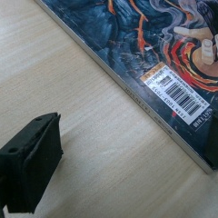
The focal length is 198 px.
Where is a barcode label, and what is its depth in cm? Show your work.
Position in the image: (177, 93)
Endpoints: (151, 69), (199, 115)
Size in pixels = sqrt((199 - 151)^2 + (115 - 69)^2) = 66 px
Physical size ≈ 3.9 cm
Distance from the camera = focal length * physical size / size in pixels = 198 * 3.9 / 66 = 11.7 cm
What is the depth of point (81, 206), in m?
0.096
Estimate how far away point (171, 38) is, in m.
0.132
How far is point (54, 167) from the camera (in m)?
0.087
